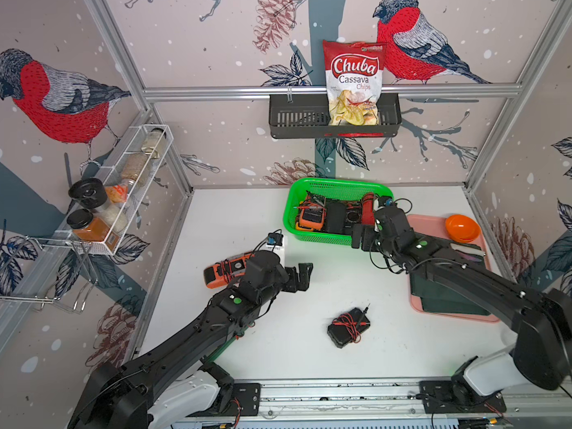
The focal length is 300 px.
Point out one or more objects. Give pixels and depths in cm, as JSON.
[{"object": "white wire spice rack", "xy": [127, 178], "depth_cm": 76.8}, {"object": "orange spice jar", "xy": [84, 226], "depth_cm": 60.2}, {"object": "orange bowl", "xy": [460, 227], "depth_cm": 105.4}, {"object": "knife on board", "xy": [473, 249], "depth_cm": 101.7}, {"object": "wire hook rack", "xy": [50, 270], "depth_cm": 59.9}, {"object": "Chuba cassava chips bag", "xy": [353, 70], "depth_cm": 83.0}]
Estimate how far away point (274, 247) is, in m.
0.707
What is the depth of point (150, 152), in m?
0.830
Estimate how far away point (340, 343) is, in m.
0.805
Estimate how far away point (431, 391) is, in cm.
75.0
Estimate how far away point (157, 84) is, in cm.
93.6
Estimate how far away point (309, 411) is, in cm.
73.7
